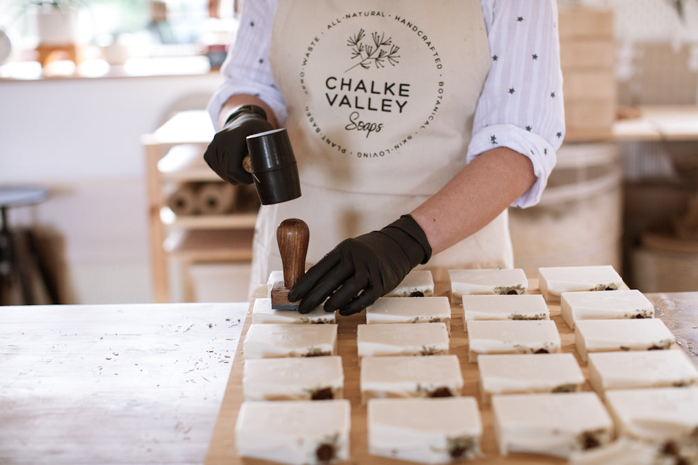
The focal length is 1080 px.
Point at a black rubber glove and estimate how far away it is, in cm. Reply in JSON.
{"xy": [362, 269], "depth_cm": 109.6}
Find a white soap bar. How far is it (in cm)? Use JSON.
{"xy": [551, 423], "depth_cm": 91.2}
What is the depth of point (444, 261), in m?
1.314
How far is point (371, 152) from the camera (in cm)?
128.4
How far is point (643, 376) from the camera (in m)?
0.972
